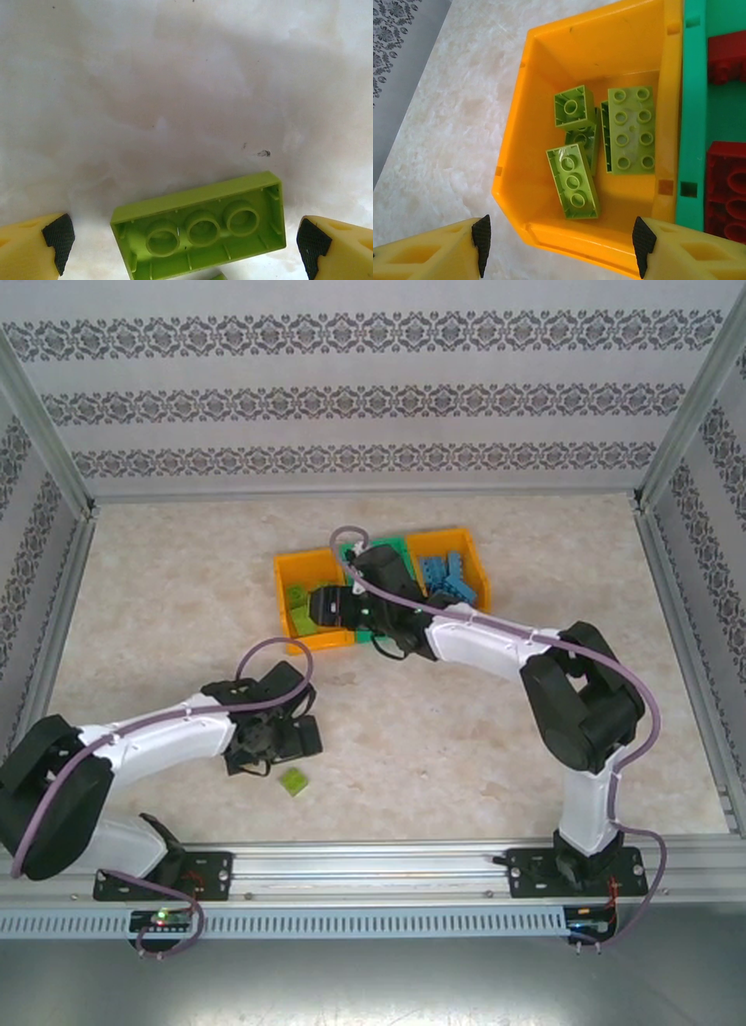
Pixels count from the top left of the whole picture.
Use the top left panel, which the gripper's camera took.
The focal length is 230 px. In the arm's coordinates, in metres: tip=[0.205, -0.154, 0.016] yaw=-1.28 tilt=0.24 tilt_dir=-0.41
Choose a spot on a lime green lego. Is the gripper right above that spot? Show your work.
Lime green lego: pixel (201, 224)
Going straight down, the gripper lands at: (184, 225)
Error right in the picture ~ 0.008 m
Error up in the picture ~ 0.001 m
Picture right, in the arm's axes = (cos(yaw), sin(yaw)) = (cos(-1.28), sin(-1.28)) = (0.287, -0.958)
Picture up, in the arm's axes = (-sin(yaw), cos(yaw)) = (0.958, 0.287)
Move = error right * picture right + error up * picture up = 0.008 * (0.287, -0.958) + 0.001 * (0.958, 0.287) = (0.003, -0.007) m
New position = tip + move = (0.205, -0.154) + (0.003, -0.007) = (0.208, -0.161) m
Length of the move = sqrt(0.003**2 + (-0.007)**2) = 0.008 m
Lined up (within 0.02 m)? 0.008 < 0.02, so yes
